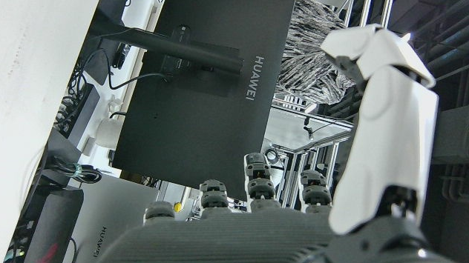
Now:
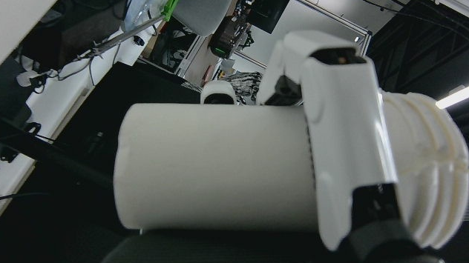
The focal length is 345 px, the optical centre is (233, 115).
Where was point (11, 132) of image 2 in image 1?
[124, 29]
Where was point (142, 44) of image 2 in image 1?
out of view
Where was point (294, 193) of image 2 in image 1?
out of view
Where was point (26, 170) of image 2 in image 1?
[127, 79]
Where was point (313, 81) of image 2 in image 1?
moved
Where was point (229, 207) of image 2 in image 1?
out of view
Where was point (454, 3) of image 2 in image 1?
out of view
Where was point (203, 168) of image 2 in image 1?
out of view
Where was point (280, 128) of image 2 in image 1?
out of view
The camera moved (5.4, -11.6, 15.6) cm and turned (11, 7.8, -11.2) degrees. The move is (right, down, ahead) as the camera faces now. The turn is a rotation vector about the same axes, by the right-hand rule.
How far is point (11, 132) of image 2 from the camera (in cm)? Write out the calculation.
Match in image 1: (124, 29)
Lens distortion: small
Corrected for the turn = (124, 29) rotated by (-11, -7.8, 11.2) degrees = (88, 70)
Shift in x = 88 - 11 = 77 px
Pixels from centre = 88 - 233 = -145 px
Depth = (focal length × move right - pixels from centre × move ahead) / shift = (345 × 5.4 - (-145) × 15.6) / 77 = (1863 - (-2262)) / 77 = 4125 / 77 = 53.6 cm
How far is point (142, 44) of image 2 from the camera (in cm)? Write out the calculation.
Match in image 1: out of view, so can't triangulate
Estimated depth ≈ 111.0 cm
